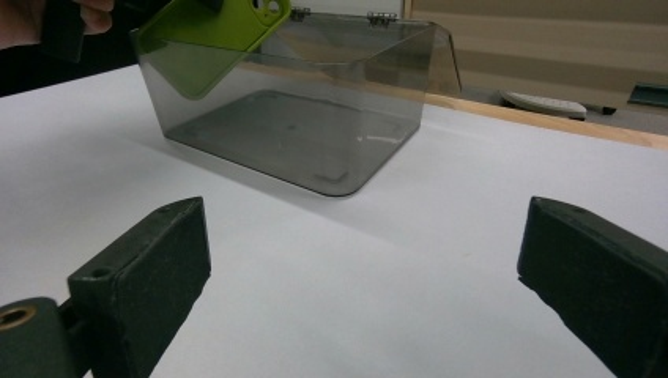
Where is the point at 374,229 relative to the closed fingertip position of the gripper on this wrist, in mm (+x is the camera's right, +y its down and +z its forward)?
(18, 20, 114)

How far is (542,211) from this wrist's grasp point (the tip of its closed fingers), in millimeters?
51

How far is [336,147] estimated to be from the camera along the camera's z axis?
9.04 inches

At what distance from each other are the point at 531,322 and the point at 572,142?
0.229m

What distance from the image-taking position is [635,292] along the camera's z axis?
62mm

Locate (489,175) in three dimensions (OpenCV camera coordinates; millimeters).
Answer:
(126, -11, 277)

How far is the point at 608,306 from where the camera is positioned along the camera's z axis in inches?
2.67

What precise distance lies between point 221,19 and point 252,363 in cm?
30.7

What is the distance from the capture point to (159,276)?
6.9cm

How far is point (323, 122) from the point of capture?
22.0cm

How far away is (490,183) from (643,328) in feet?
0.724

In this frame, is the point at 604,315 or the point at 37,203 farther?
the point at 37,203

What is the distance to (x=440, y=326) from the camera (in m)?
0.167

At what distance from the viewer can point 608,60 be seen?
110.8 centimetres

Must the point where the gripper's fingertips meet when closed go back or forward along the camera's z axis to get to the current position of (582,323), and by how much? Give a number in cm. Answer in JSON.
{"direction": "back", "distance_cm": 3.8}

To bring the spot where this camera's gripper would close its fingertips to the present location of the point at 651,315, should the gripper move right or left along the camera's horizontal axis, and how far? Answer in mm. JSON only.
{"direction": "right", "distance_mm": 47}

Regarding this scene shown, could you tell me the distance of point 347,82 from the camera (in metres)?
0.206

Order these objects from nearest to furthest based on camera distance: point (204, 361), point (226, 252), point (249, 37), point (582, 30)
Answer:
point (204, 361)
point (226, 252)
point (249, 37)
point (582, 30)

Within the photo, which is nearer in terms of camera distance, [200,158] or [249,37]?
[200,158]

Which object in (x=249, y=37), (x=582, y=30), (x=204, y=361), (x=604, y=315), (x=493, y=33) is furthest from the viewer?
(x=493, y=33)

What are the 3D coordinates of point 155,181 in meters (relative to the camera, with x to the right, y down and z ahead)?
(-0.145, -0.005, 0.278)

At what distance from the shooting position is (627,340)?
0.064 m

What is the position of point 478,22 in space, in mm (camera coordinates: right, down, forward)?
(531, -608, 1248)

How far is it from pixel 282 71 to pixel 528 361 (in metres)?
0.204

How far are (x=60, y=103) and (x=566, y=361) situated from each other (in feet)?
1.843

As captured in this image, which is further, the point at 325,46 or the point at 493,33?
the point at 493,33
